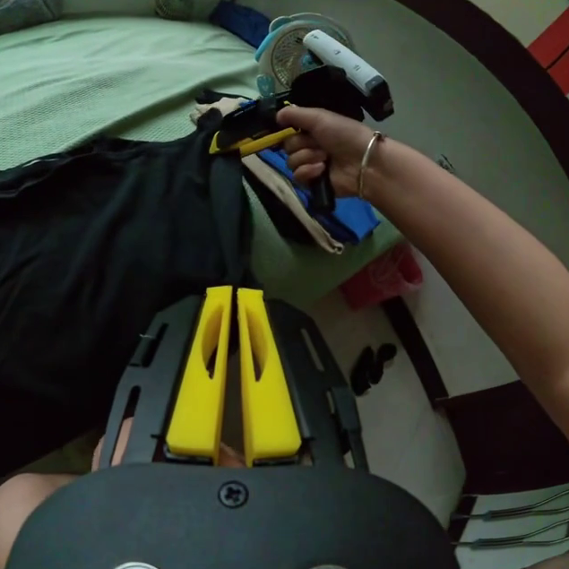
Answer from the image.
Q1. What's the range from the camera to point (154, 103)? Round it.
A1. The depth is 0.35 metres.

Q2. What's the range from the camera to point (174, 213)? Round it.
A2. The depth is 0.30 metres.

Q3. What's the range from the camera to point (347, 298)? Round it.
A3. The depth is 1.21 metres.

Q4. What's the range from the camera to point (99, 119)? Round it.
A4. The depth is 0.30 metres.

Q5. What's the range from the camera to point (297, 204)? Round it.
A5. The depth is 0.39 metres.

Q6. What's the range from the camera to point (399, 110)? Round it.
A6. The depth is 0.94 metres.

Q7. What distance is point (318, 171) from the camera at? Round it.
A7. 0.26 metres, roughly.

